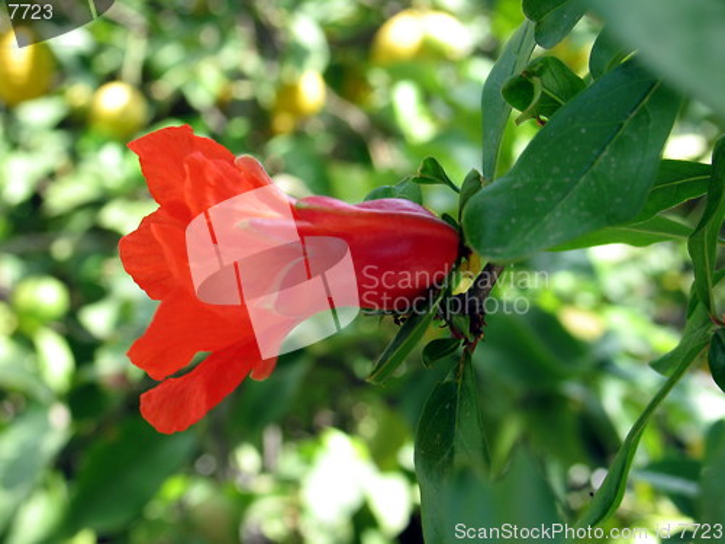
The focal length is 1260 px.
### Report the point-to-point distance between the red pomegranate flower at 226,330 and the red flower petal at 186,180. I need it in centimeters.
2.9

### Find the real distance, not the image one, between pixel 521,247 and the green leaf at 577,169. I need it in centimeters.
1.8

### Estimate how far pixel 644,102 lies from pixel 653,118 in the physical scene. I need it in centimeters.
0.3

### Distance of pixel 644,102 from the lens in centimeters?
21.7

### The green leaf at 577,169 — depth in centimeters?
21.3

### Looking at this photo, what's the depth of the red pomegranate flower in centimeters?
23.3

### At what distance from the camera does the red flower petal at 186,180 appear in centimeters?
22.7

